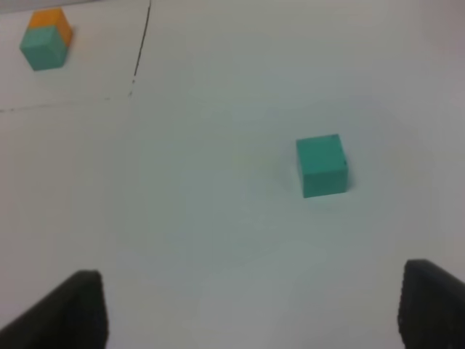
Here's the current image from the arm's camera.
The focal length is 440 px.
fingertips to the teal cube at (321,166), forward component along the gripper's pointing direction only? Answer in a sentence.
In the pointing direction, the distance still to close between the jaws and the teal cube at (321,166) is 26.5 cm.
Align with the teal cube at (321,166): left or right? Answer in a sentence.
Relative to the end effector, the teal cube at (321,166) falls on the right.
